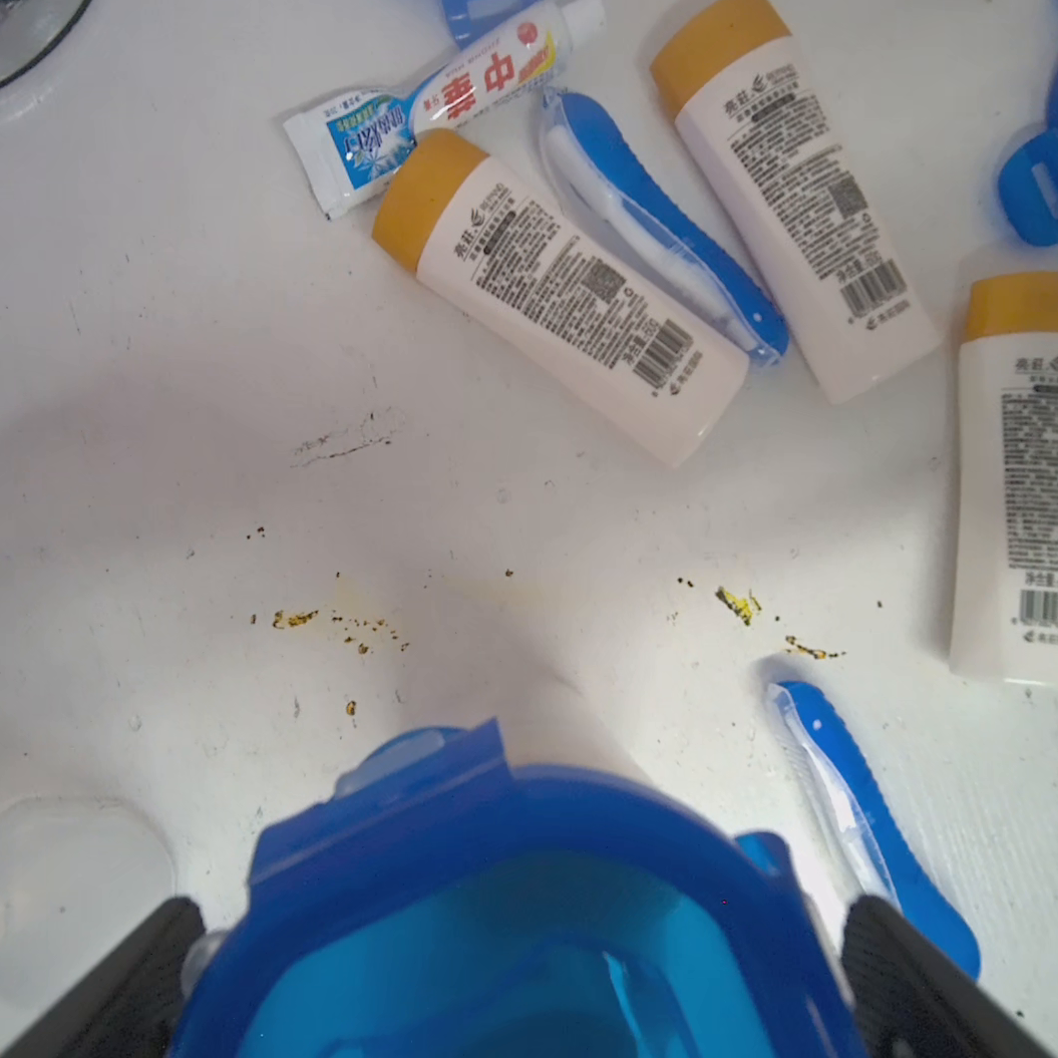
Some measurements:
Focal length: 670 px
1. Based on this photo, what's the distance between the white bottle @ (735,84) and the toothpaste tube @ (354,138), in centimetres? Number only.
11.9
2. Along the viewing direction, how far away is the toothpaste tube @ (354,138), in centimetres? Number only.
21.7
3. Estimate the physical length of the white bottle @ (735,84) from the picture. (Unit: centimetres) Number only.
12.0
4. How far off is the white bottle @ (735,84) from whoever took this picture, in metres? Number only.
0.207
